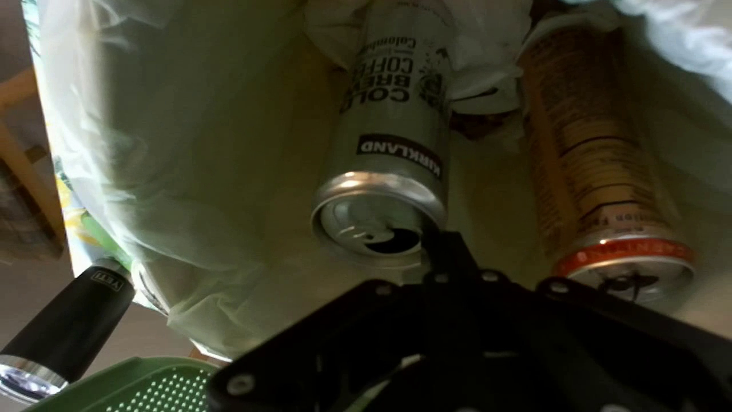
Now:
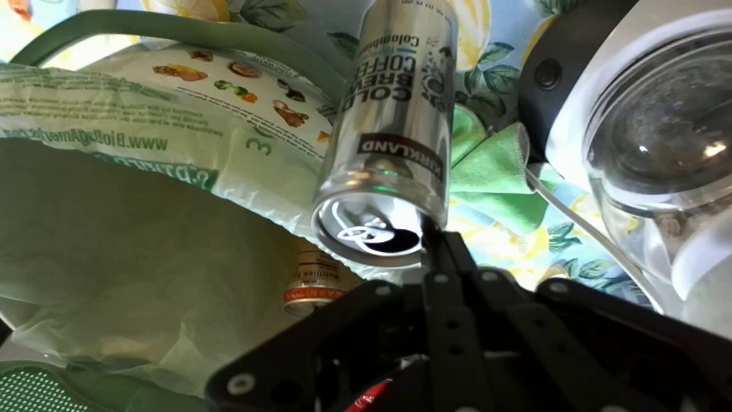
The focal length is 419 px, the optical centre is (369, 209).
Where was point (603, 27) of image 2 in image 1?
out of view
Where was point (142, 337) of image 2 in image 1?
hidden
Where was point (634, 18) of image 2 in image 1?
out of view
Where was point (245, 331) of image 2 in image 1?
hidden
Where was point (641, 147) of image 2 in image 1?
out of view
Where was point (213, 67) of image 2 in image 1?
out of view
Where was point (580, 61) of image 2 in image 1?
out of view
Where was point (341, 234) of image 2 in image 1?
moved
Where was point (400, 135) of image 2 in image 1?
moved
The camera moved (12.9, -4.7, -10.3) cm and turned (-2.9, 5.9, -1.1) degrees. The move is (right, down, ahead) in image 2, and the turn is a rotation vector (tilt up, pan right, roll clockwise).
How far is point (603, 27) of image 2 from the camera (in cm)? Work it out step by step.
Same point in image 1: out of view, so can't triangulate
Depth by eye ≈ 29.1 cm
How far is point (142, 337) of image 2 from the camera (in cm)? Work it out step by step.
Same point in image 1: hidden, so can't triangulate
Depth by eye ≈ 29.3 cm
